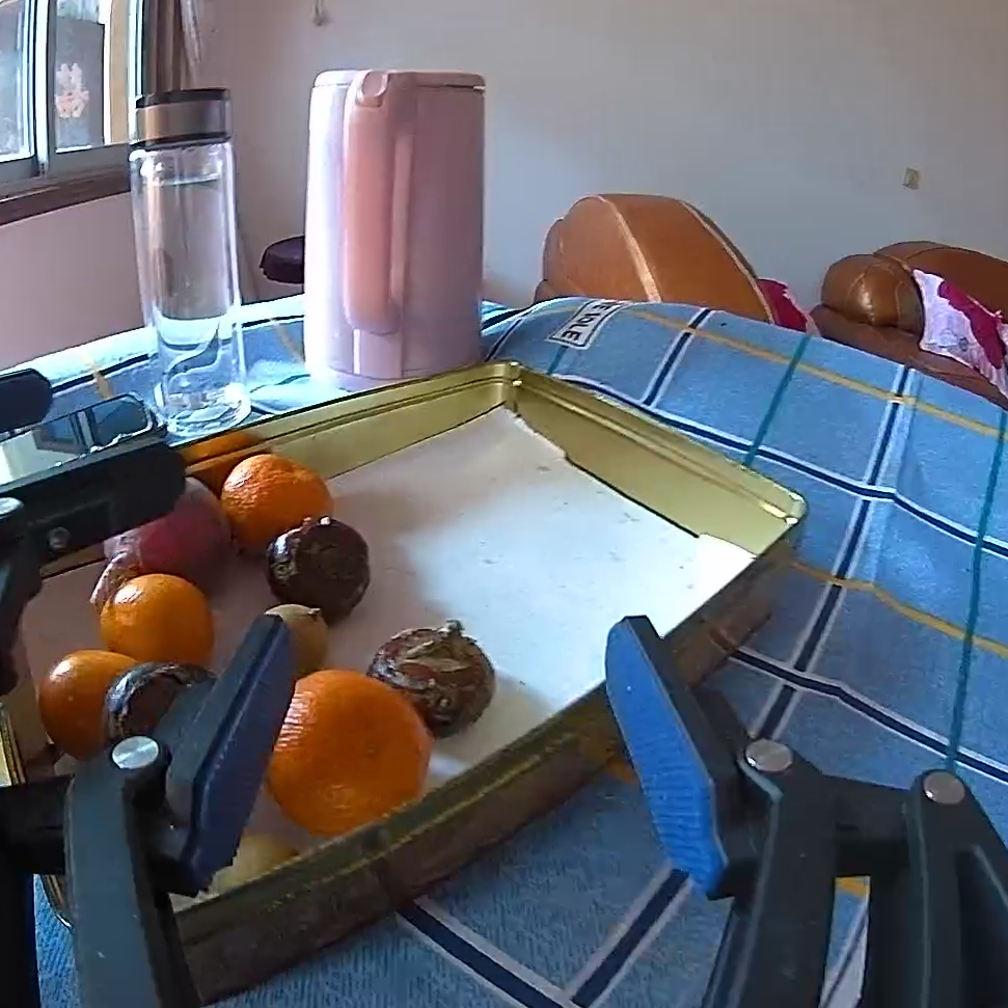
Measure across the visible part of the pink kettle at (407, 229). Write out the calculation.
Real span ≈ 12.4 cm
Opposite edges: (305, 228), (482, 231)
Span in pixels = √((482 − 305)² + (231 − 228)²) = 177 px
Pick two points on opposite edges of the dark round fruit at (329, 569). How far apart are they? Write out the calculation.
Real span ≈ 3.9 cm
Opposite edges: (273, 541), (367, 588)
Span in pixels = √((367 − 273)² + (588 − 541)²) = 105 px
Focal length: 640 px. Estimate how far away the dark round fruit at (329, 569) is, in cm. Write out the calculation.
Distance from the camera = focal length × real span ÷ span in pixels = 640 × 3.9 ÷ 105 = 23.8 cm
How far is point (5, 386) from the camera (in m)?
0.171
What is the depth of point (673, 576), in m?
0.261
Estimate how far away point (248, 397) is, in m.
0.413
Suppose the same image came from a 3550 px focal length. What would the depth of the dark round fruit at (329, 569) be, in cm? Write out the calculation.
Distance from the camera = focal length × real span ÷ span in pixels = 3550 × 3.9 ÷ 105 = 131.9 cm
